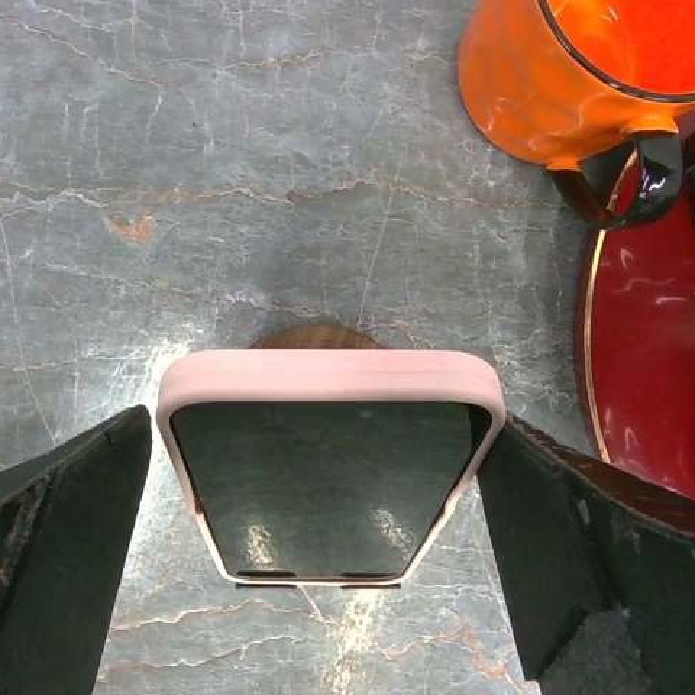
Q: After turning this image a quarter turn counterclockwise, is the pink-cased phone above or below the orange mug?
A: below
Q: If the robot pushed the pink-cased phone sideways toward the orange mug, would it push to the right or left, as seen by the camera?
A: right
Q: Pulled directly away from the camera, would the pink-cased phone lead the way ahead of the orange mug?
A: no
